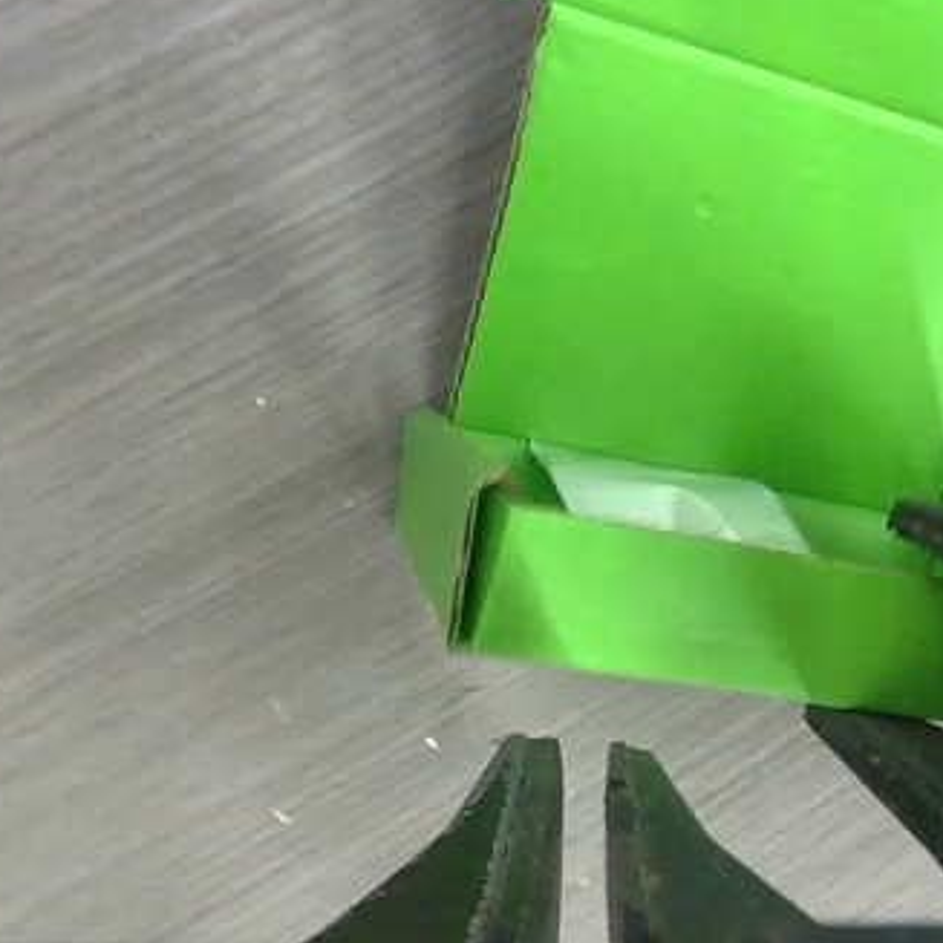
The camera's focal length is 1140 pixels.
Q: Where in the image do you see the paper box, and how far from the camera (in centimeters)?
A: (x=777, y=278), 22.7 centimeters
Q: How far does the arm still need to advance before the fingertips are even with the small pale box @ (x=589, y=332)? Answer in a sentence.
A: There isn't a small pale box in this view.
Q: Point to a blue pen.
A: No blue pen in view, so I can't say.
